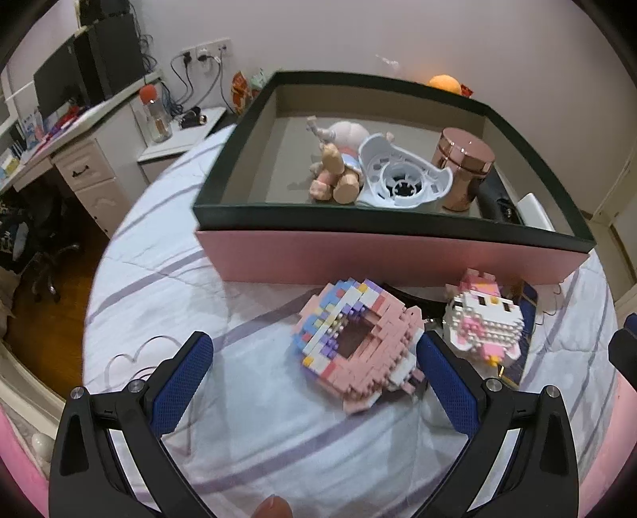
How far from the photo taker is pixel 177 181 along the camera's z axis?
182mm

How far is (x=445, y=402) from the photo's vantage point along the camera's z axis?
0.227 ft

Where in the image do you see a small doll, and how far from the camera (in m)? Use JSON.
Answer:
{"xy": [339, 159], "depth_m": 0.125}

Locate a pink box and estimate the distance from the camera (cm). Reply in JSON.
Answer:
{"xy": [398, 255], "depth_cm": 10.6}

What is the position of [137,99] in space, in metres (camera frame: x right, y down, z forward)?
(-0.648, -0.606, 0.585)

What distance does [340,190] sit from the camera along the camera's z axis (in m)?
0.139

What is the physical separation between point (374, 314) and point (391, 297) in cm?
1.1

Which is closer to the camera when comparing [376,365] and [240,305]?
[376,365]

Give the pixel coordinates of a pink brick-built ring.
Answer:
[354,351]

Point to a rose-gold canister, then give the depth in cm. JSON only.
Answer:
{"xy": [464, 171], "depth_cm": 13.1}

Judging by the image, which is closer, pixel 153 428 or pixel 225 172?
pixel 153 428

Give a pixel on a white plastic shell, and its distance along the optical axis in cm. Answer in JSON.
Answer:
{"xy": [402, 175], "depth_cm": 12.5}

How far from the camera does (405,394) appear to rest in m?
0.097

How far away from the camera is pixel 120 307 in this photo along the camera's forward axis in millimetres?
117

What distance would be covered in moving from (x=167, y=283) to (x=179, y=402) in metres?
0.079

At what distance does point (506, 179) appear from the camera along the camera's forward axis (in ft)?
0.636

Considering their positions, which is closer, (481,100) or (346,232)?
(346,232)

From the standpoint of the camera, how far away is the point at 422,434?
85mm

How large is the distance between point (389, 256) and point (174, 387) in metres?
0.103

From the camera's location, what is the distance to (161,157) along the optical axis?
0.710 metres

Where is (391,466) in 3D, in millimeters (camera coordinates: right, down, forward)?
(36, 92, 78)

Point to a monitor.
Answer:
[60, 84]

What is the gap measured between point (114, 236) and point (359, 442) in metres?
0.221
